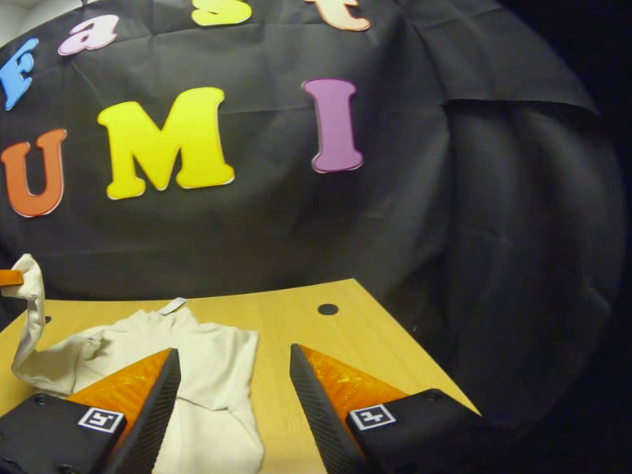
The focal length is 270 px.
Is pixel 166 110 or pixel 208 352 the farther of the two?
pixel 166 110

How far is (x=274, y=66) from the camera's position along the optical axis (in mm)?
571

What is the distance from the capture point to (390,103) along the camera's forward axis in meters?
0.689

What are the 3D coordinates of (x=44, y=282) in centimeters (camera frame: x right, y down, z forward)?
(-86.8, 18.3, 49.7)

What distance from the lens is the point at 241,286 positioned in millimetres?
718

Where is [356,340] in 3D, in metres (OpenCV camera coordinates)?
(0.100, 0.245, 0.517)

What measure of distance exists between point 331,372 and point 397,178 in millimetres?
742

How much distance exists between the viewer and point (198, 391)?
0.328 metres

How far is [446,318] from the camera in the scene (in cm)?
77.3

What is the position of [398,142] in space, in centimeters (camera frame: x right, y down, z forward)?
(27.0, -31.5, 72.8)

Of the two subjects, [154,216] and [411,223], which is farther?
[411,223]

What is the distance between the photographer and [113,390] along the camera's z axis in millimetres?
71

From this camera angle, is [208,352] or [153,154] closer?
[208,352]

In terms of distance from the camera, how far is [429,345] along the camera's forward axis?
2.744 feet

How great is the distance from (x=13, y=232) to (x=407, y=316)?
1448 mm

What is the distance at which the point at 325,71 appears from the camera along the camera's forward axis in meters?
0.613

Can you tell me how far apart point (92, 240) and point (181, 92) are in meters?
0.538

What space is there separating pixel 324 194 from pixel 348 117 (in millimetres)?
259

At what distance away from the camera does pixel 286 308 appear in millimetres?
650

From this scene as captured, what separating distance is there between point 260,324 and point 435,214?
25.31 inches

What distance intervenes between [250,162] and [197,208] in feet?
0.625
